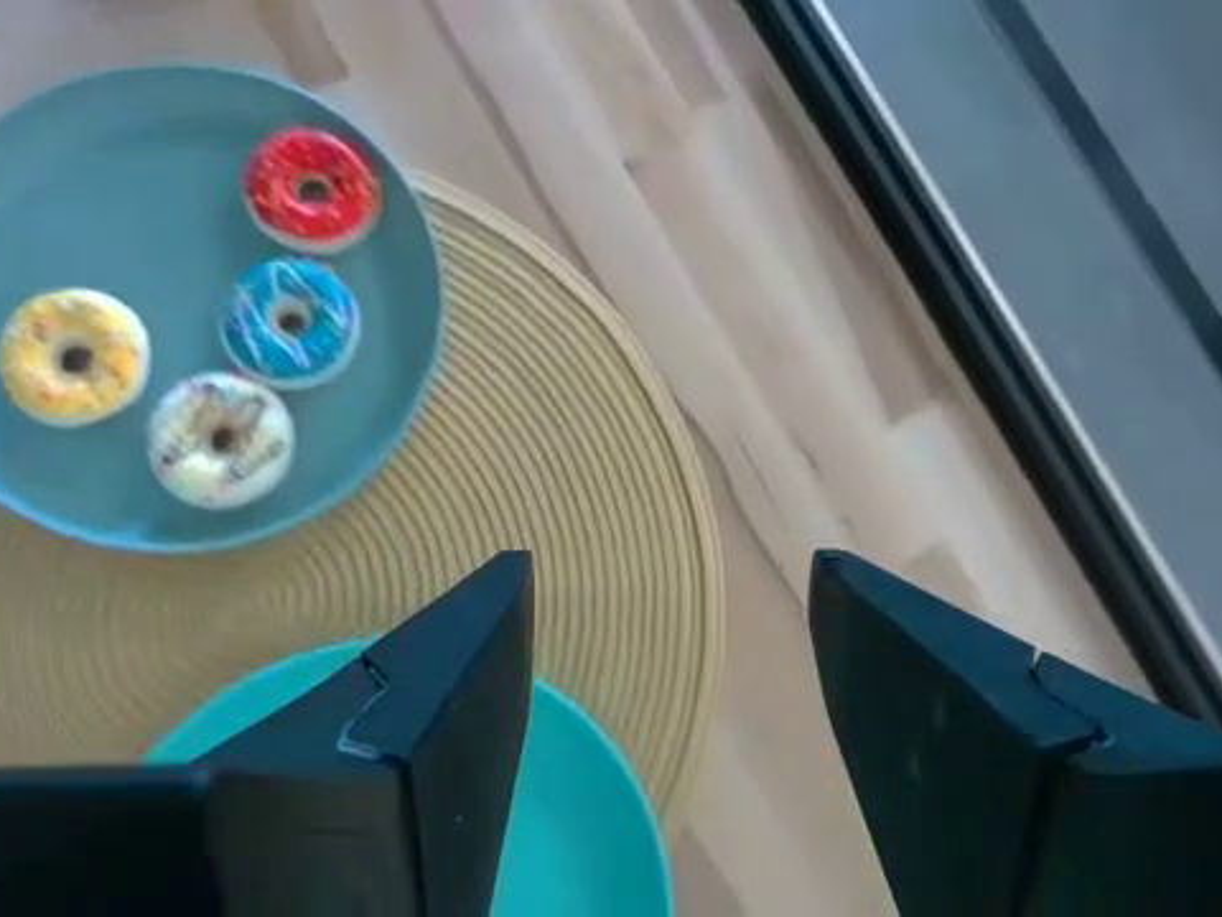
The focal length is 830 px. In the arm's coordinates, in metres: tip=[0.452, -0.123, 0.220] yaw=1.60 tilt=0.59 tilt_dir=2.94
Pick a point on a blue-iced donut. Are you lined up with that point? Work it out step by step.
Blue-iced donut: at (291, 329)
Where the gripper would land: (551, 625)
Error right in the image ≈ -0.104 m
Error up in the image ≈ 0.108 m
Image right, in the arm's axes = (cos(yaw), sin(yaw)) = (cos(1.60), sin(1.60)) = (-0.029, 1.000)
Image up, in the arm's axes = (-sin(yaw), cos(yaw)) = (-1.000, -0.029)
Move = error right * image right + error up * image up = -0.104 * (-0.029, 1.000) + 0.108 * (-1.000, -0.029) = (-0.105, -0.107) m
Target = tip + move = (0.452, -0.123) + (-0.105, -0.107) = (0.347, -0.230) m
Length of the move = sqrt((-0.105)^2 + (-0.107)^2) = 0.150 m
Lined up (within 0.02 m)? 0.150 >= 0.02, so no
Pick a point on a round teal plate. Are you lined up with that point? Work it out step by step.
Round teal plate: at (87, 199)
Where the gripper would land: (551, 625)
Error right in the image ≈ -0.183 m
Error up in the image ≈ 0.157 m
Image right, in the arm's axes = (cos(yaw), sin(yaw)) = (cos(1.60), sin(1.60)) = (-0.029, 1.000)
Image up, in the arm's axes = (-sin(yaw), cos(yaw)) = (-1.000, -0.029)
Move = error right * image right + error up * image up = -0.183 * (-0.029, 1.000) + 0.157 * (-1.000, -0.029) = (-0.152, -0.188) m
Target = tip + move = (0.452, -0.123) + (-0.152, -0.188) = (0.300, -0.311) m
Length of the move = sqrt((-0.152)^2 + (-0.188)^2) = 0.242 m
Lined up (within 0.02 m)? 0.242 >= 0.02, so no
